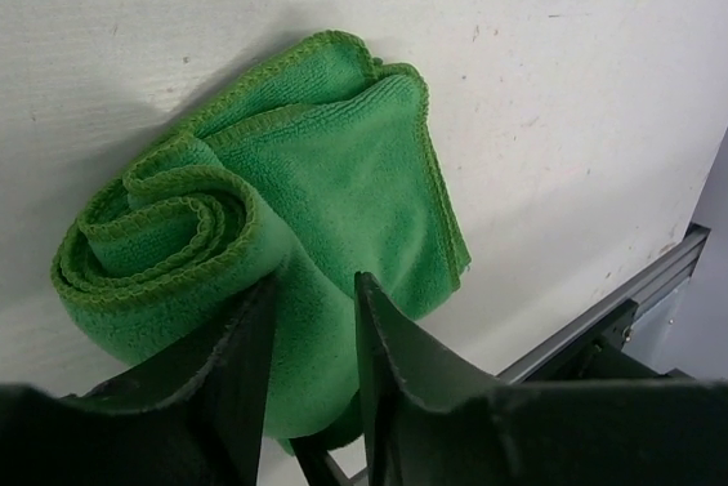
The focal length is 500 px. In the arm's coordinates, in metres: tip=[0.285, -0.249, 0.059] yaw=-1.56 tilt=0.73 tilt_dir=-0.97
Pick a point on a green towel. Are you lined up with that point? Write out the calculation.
Green towel: at (302, 177)
Where the gripper would land if lowered straight down: (304, 268)
Error right in the picture ≈ 0.016 m
Error up in the picture ≈ 0.017 m
Picture right, in the arm's axes = (cos(yaw), sin(yaw)) = (cos(-1.56), sin(-1.56)) = (0.011, -1.000)
Picture up, in the arm's axes = (-sin(yaw), cos(yaw)) = (1.000, 0.011)
Move = error right × picture right + error up × picture up = 0.016 × (0.011, -1.000) + 0.017 × (1.000, 0.011) = (0.017, -0.016) m
New position = tip + move = (0.285, -0.249) + (0.017, -0.016) = (0.302, -0.265) m
Distance to move = √(0.017² + (-0.016)²) = 0.023 m
Lined up (within 0.02 m)? 0.023 ≥ 0.02, so no
